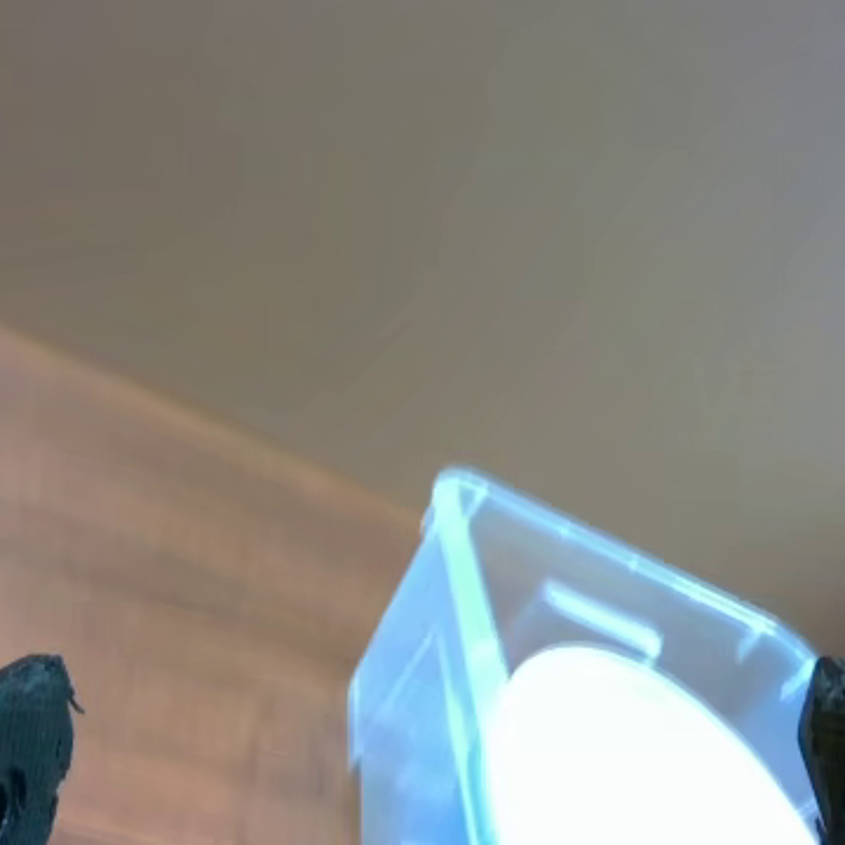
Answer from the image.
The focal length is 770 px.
What's the forward offset of the container at (524, 585) from the fingertips along the tool axis? Round it. Don't use digits. twenty-eight centimetres
lateral offset of the container at (524, 585) from the gripper fingers? Round it. Don't use digits. right by five centimetres
